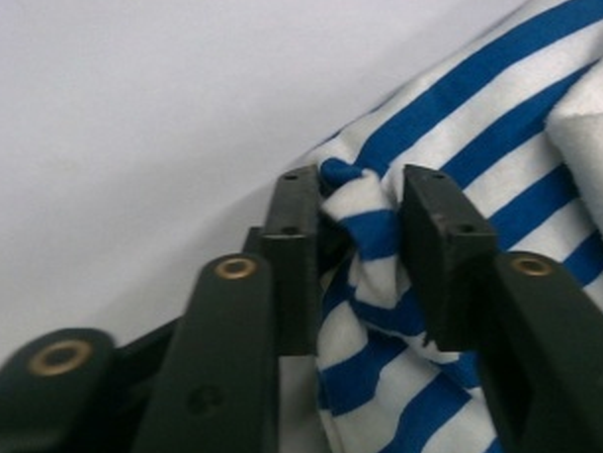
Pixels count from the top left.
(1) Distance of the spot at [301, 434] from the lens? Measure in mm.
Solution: About 113 millimeters from the camera.
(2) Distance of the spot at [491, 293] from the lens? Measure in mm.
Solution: About 70 millimeters from the camera.
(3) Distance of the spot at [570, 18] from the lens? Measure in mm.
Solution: About 110 millimeters from the camera.
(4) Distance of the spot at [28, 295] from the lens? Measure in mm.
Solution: About 99 millimeters from the camera.
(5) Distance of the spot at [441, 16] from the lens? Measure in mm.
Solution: About 132 millimeters from the camera.
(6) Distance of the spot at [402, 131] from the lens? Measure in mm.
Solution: About 107 millimeters from the camera.
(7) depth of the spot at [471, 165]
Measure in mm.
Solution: Roughly 104 millimeters from the viewpoint.
